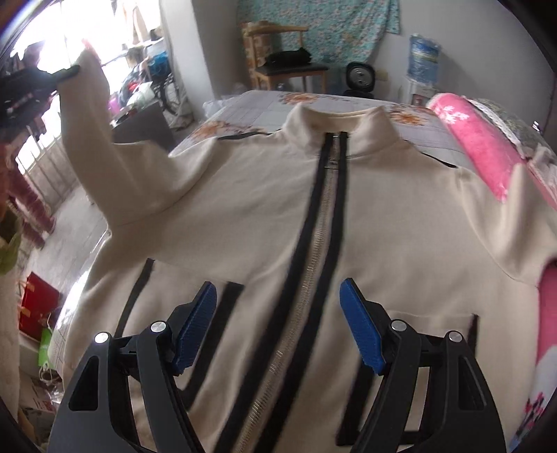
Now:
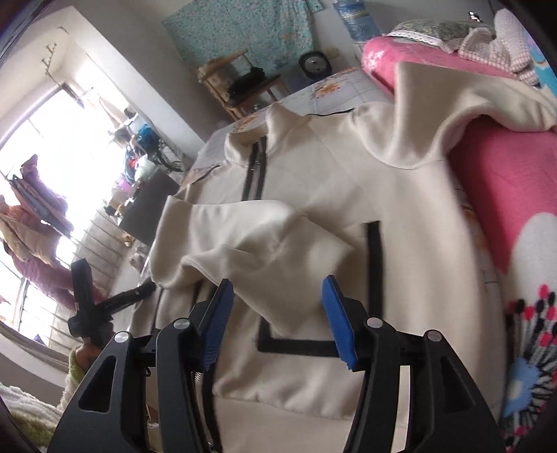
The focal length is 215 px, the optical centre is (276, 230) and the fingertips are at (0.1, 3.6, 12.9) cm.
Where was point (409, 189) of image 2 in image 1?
[506, 298]
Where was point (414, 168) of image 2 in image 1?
[514, 279]
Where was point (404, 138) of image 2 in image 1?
[510, 240]
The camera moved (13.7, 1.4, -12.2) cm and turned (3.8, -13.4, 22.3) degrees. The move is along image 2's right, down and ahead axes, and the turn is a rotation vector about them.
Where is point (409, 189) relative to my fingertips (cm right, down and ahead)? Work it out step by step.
Match in image 1: (506, 298)
Lens distortion: too large to triangulate
Depth: about 17.3 cm
Right of the camera: about 12.7 cm
Down from the camera: about -3.9 cm
Offset = (right, down, depth) - fingertips = (12.7, -3.9, 17.3) - (0.1, 3.6, 12.9) = (12.6, -7.5, 4.4) cm
Is that point where the fingertips would close? no
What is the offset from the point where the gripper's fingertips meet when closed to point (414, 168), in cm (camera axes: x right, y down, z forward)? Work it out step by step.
Match in image 1: (514, 279)
Lens distortion: too large to triangulate
Depth: about 17.0 cm
Right of the camera: about 13.3 cm
Down from the camera: about -6.0 cm
Offset = (right, down, depth) - fingertips = (13.3, -6.0, 17.0) - (0.1, 3.6, 12.9) = (13.2, -9.6, 4.1) cm
Is that point where the fingertips would close? no
